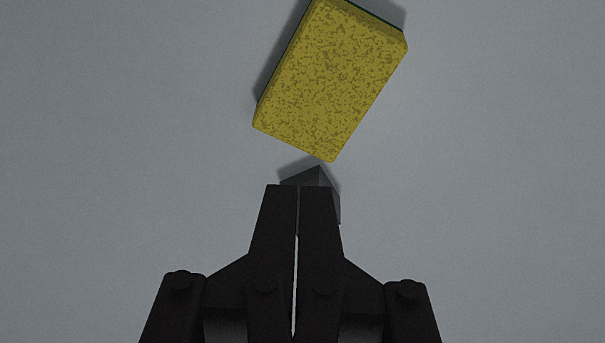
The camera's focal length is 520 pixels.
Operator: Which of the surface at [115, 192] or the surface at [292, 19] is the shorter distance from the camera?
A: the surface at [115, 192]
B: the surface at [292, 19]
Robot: B: the surface at [292, 19]
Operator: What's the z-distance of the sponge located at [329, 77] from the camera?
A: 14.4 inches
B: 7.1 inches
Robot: A: 14.4 inches
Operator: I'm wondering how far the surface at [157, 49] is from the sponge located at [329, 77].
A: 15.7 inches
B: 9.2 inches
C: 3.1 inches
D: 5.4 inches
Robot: D: 5.4 inches
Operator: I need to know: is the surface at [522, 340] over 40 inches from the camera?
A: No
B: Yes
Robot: A: No
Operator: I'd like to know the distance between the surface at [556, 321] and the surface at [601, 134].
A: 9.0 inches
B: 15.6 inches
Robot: A: 9.0 inches
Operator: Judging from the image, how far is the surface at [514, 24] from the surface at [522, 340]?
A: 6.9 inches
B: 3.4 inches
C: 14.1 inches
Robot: C: 14.1 inches
